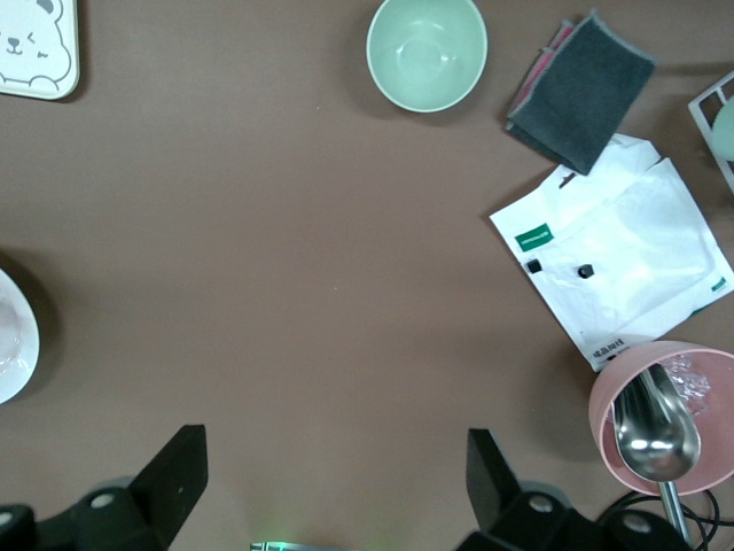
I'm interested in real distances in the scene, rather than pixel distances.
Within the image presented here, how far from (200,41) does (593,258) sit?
0.52 m

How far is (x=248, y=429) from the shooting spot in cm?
60.8

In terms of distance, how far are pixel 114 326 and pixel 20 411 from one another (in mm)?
189

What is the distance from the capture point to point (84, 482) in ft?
2.05

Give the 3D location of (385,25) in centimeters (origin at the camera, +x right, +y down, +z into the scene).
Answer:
(1.7, -26.1, 45.8)

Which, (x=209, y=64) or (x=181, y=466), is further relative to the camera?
(x=209, y=64)

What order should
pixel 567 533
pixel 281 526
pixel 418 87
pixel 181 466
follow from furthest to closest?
1. pixel 281 526
2. pixel 418 87
3. pixel 181 466
4. pixel 567 533

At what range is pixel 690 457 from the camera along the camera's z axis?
525 millimetres

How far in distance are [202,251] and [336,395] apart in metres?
0.25

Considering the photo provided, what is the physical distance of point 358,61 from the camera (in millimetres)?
488

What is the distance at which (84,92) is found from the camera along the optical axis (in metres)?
0.49

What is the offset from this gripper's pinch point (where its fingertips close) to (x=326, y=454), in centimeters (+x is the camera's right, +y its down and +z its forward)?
(-5.0, 18.8, 45.6)

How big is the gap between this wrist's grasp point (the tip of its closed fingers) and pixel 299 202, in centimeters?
40.0

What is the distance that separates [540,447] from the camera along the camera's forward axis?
2.050 feet

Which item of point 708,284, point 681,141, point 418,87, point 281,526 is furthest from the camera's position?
point 281,526

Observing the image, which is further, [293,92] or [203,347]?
[203,347]

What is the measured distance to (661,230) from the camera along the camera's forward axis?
538 mm

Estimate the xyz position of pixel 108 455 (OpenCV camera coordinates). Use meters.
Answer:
(-0.365, 0.248, 0.614)

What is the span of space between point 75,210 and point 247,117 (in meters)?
0.24

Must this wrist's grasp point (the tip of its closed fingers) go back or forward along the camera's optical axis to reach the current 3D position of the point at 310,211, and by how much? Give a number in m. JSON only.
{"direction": "forward", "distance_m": 0.367}

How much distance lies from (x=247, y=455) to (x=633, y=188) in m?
0.61

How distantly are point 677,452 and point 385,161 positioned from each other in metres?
0.49

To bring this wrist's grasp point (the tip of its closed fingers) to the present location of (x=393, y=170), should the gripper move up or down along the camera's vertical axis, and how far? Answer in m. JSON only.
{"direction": "up", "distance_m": 0.185}

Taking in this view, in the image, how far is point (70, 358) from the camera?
57.6cm

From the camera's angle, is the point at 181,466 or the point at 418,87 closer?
the point at 181,466

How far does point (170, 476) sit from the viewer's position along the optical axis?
12.2 centimetres

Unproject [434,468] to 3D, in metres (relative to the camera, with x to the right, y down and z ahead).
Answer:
(0.091, 0.273, 0.630)
